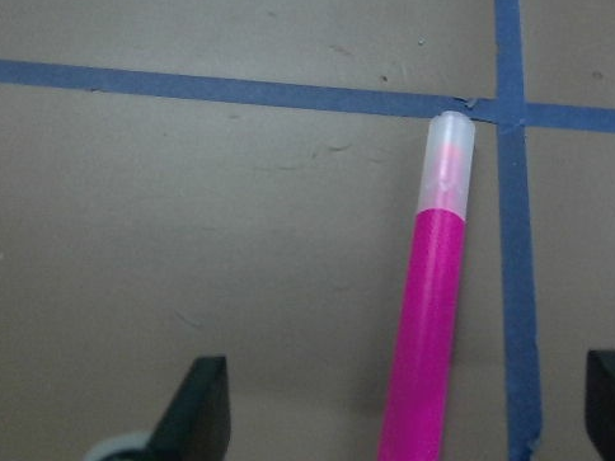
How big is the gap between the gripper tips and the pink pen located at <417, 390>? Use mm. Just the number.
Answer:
8
